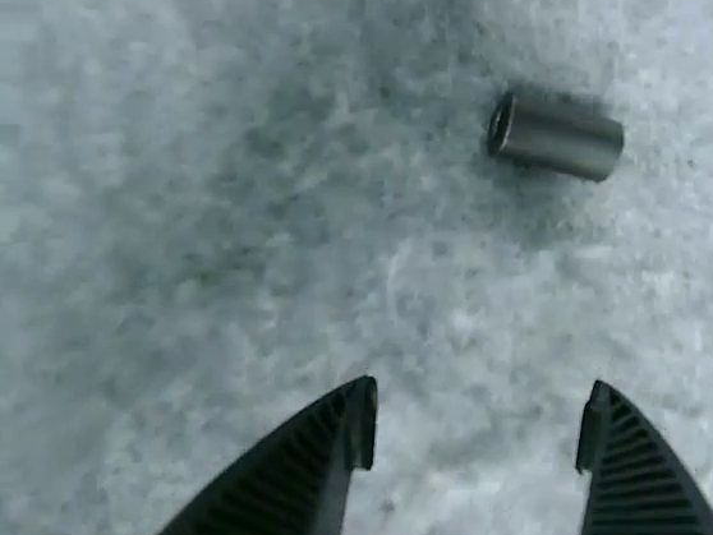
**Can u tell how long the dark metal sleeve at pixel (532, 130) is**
approx. 3.5 centimeters

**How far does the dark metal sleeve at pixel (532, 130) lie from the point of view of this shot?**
approx. 14.9 centimeters

